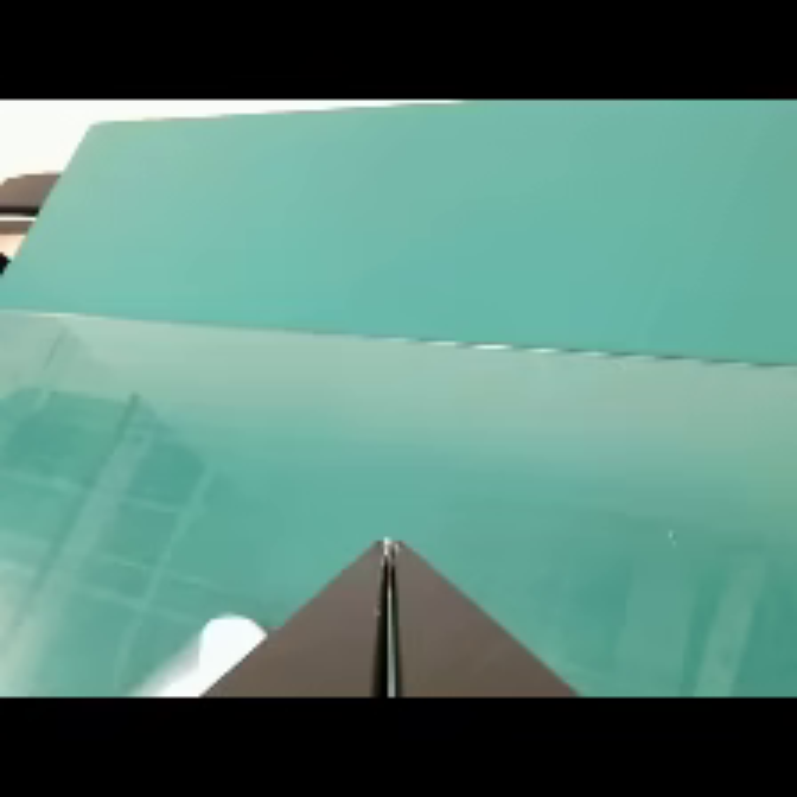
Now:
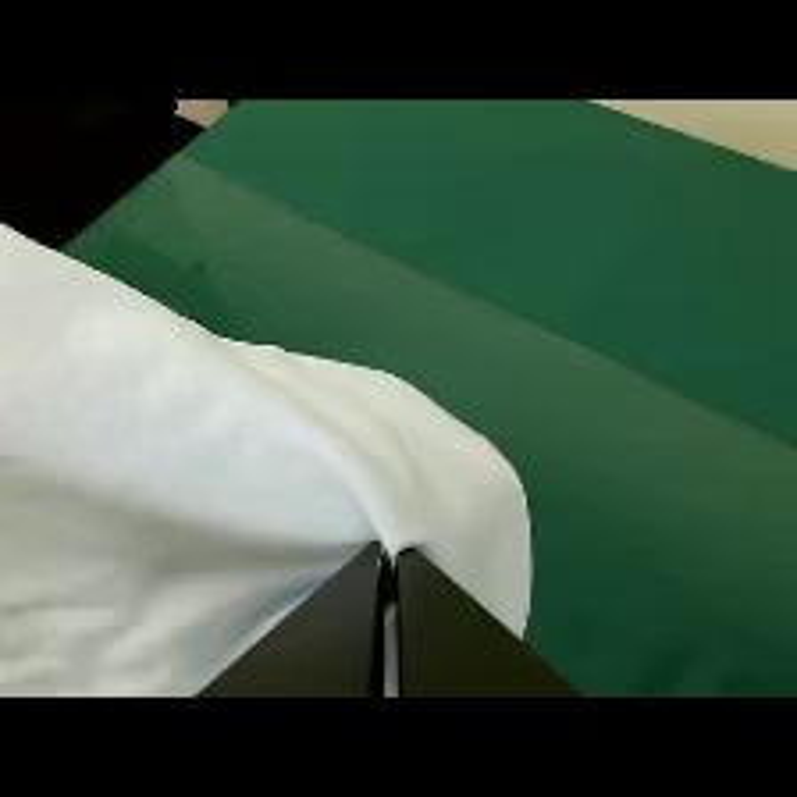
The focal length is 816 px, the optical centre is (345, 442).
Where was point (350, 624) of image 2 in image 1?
on the gripper
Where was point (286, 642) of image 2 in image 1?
on the gripper
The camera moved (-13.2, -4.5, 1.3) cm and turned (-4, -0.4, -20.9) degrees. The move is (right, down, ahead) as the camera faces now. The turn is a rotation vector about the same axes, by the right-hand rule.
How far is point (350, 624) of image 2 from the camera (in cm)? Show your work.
Match in image 1: it moves with the camera, so can't triangulate
Depth by eye ≈ 12.6 cm
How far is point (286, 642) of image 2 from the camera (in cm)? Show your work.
Match in image 1: it moves with the camera, so can't triangulate
Depth by eye ≈ 11.9 cm
